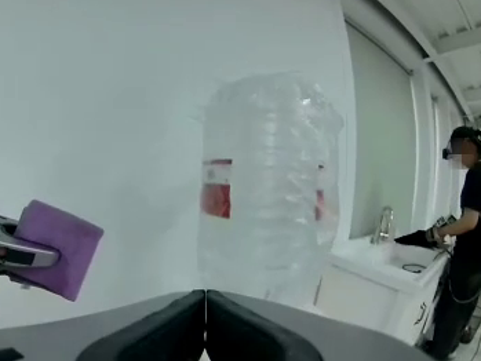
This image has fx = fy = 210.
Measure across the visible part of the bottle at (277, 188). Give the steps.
Actual size ≈ 23.9 cm
Edge pixels: (203, 185), (336, 192)
Apparent size = √((336 - 203)² + (192 - 185)²) = 133 px
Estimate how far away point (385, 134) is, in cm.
137.8
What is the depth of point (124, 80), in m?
0.669
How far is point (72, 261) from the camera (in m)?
0.264
